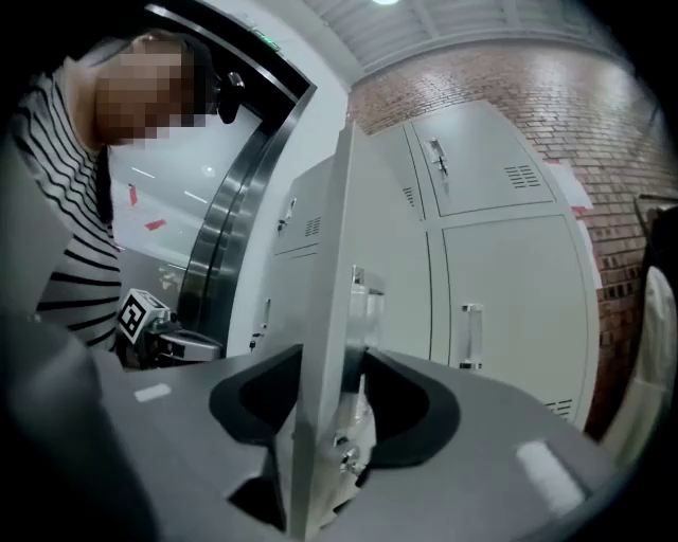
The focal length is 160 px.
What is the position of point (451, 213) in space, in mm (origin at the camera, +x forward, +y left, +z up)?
(278, -230, 114)

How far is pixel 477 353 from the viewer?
18.9 cm

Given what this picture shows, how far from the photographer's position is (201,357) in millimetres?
181

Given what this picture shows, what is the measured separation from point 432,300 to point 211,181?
1.035 metres

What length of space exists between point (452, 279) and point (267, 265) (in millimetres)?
631

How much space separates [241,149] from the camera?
0.755 metres

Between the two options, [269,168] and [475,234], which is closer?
[475,234]

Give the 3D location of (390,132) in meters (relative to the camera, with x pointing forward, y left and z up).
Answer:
(0.454, -0.182, 0.485)

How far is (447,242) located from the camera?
270mm

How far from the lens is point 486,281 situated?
212 mm

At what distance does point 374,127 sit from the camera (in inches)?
46.54

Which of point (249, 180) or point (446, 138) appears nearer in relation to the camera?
point (446, 138)

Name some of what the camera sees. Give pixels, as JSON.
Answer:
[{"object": "clear handle", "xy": [364, 306]}]

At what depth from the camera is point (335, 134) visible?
1.279 m

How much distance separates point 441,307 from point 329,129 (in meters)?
1.706

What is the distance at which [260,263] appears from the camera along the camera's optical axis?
2.038 ft

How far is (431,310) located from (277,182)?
841mm
